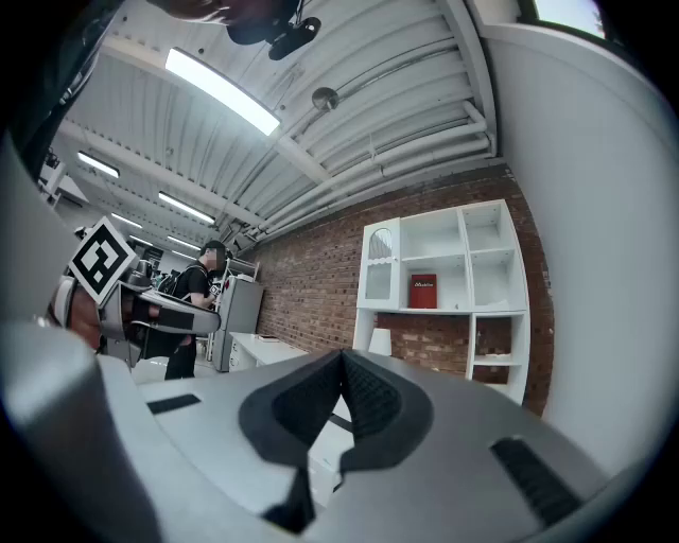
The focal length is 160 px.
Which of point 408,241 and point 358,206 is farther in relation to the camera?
point 358,206

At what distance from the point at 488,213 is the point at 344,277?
4.441ft

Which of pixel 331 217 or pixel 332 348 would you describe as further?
pixel 331 217

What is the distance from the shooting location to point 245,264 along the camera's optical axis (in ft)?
9.82

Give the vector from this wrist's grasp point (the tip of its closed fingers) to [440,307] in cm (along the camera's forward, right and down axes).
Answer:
(86.3, 66.4, 19.5)

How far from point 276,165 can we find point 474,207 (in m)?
2.29

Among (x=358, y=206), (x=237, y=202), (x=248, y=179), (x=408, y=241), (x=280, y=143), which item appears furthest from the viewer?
(x=237, y=202)

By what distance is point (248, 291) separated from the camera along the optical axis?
2.43 meters

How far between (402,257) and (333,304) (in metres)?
0.91

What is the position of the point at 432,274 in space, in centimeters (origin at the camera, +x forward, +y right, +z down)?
(101.4, 60.9, 2.6)

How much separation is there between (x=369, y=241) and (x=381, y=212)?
0.62 m

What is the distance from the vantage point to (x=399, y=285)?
37.35 inches

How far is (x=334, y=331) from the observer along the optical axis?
5.025 feet

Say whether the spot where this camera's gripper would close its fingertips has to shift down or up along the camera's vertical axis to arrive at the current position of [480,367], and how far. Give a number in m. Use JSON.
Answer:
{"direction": "down", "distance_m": 0.541}

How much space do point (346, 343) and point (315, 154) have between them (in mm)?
2143

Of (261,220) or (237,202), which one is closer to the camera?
(237,202)

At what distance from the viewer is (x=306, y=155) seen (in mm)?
1626

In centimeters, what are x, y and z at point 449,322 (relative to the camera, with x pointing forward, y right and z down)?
(95.8, 73.1, 36.3)

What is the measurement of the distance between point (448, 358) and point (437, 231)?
3.037ft

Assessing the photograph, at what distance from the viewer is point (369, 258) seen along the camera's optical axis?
1151 millimetres

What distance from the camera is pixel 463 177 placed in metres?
1.17

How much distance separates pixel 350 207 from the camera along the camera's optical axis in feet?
6.49

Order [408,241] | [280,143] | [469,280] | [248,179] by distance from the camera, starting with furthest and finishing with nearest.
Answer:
1. [248,179]
2. [280,143]
3. [408,241]
4. [469,280]

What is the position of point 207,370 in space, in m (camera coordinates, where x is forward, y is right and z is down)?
(1.763, -2.066, 1.531)

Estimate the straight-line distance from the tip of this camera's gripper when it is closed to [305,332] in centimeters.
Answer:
185.2

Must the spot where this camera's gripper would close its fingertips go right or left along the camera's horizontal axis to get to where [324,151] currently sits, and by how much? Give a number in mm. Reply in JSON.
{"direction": "left", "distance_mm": 217}

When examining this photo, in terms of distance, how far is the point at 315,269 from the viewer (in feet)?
6.55
